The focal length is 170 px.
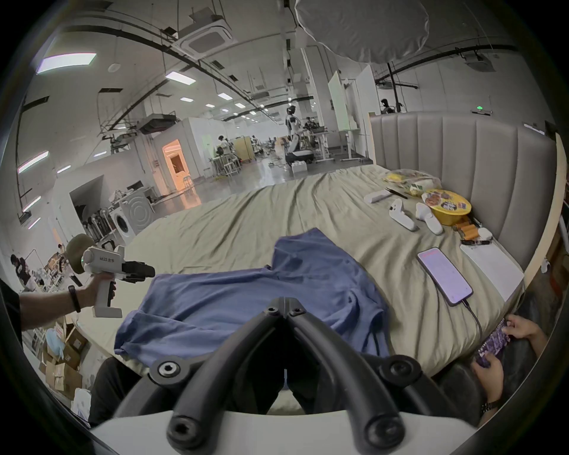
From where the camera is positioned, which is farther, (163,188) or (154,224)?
(163,188)

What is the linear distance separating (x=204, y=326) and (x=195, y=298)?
101mm

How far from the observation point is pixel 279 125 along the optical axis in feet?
21.168

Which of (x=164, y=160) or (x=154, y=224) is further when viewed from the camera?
(x=164, y=160)

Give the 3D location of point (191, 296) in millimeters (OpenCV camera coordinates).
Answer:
(-245, 183, 377)

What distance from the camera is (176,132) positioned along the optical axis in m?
5.497

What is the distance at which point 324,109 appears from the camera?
463.1 cm

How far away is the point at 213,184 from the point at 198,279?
5286 mm

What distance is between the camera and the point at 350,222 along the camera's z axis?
20.36 inches

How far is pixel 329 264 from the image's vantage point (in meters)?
0.377

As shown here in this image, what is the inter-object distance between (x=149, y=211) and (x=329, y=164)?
3754 mm

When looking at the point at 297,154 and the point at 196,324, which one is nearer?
the point at 196,324

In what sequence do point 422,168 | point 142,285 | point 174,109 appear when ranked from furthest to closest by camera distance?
point 174,109
point 422,168
point 142,285

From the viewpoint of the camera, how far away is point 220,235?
0.645 meters

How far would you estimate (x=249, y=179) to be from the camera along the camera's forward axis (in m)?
4.243

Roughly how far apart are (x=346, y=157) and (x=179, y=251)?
415.4cm

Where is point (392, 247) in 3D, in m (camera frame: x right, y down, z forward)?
(0.277, 0.051, 0.375)

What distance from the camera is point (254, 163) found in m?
6.285

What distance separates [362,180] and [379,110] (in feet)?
6.826

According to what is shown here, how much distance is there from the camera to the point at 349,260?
1.179ft

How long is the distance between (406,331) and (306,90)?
8.007m

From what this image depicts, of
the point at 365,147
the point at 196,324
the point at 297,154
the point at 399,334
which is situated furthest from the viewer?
the point at 297,154

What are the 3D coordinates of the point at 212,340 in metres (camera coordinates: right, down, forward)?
(-0.137, 0.214, 0.256)
